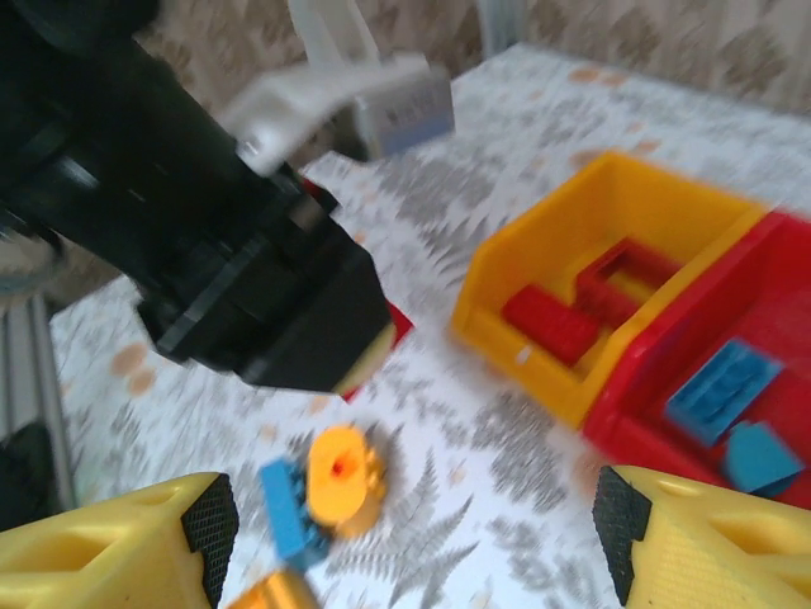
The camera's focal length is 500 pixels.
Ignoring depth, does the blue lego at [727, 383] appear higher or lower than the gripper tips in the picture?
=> In the picture, the blue lego at [727, 383] appears higher than the gripper tips.
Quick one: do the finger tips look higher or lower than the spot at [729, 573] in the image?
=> In the image, the finger tips appear higher than the spot at [729, 573].
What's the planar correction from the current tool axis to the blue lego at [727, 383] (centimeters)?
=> You'd move 19.1 cm right and 9.5 cm down.
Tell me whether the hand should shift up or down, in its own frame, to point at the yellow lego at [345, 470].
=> Shift down.
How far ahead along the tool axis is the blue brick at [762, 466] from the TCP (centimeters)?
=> 12.2 cm more.
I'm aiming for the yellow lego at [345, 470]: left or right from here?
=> Left, judging by the image.
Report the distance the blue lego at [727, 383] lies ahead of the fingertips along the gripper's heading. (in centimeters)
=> 17.5 cm forward.
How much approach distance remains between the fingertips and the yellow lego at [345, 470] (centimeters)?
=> 16.8 cm or so.
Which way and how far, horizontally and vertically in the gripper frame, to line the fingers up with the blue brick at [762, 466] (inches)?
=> You'd move 7.1 in right and 4.3 in down.
